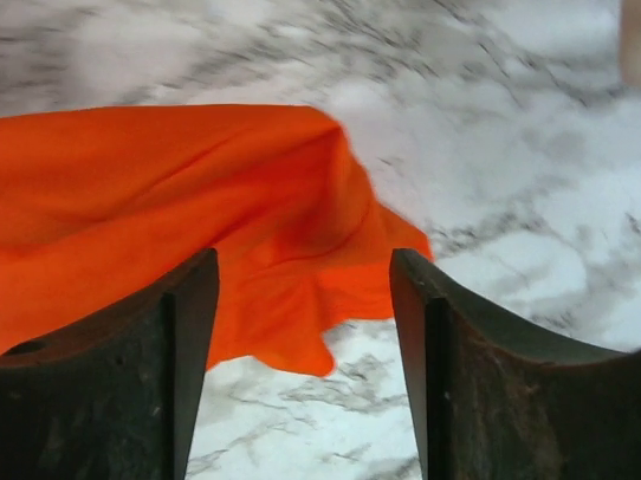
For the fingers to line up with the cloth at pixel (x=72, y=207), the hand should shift one hundred nine millimetres to the left.
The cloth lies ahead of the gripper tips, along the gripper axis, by fifty-three millimetres.
